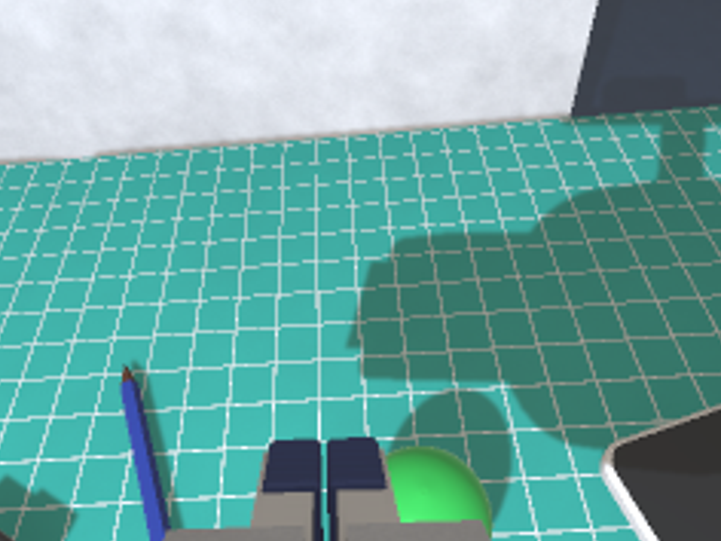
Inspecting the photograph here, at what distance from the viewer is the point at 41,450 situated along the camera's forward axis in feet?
0.73

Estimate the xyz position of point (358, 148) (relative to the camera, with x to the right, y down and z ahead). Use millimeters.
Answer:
(-2, -65, 325)

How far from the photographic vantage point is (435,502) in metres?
0.17

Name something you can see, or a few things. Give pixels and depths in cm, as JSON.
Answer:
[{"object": "pencil", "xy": [145, 463], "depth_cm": 21.2}]

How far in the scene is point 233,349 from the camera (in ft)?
0.81

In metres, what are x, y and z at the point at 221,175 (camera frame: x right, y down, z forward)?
(-0.073, -0.050, 0.316)

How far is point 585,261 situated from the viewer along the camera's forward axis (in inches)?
10.56

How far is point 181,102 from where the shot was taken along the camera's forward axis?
68.4 cm

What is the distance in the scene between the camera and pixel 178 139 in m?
0.72

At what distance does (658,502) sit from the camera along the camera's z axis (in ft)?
0.64

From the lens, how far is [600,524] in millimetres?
200
